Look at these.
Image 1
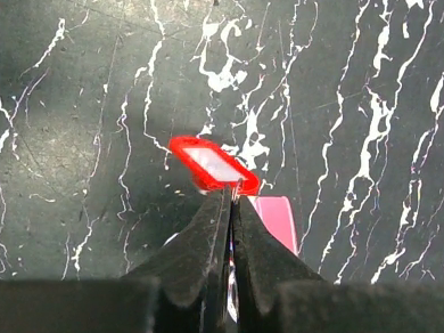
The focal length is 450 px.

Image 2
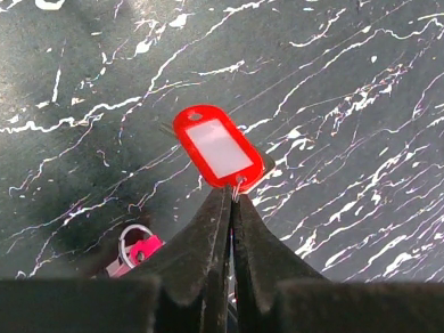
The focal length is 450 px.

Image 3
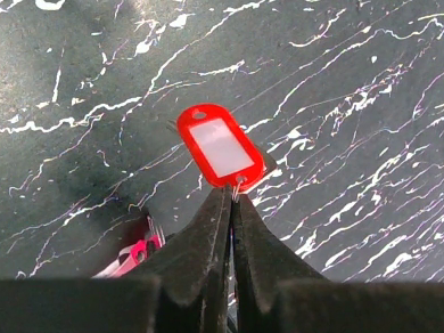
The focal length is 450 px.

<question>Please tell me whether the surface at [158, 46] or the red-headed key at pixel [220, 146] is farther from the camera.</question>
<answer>The surface at [158, 46]</answer>
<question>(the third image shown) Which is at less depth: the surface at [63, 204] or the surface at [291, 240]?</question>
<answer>The surface at [63, 204]</answer>
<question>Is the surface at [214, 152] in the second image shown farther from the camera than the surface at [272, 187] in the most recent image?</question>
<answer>No</answer>
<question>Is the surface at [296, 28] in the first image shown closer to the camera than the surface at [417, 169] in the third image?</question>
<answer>Yes</answer>
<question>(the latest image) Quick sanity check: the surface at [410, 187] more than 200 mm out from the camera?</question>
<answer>Yes</answer>
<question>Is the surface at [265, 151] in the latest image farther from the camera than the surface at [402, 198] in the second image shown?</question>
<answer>No</answer>
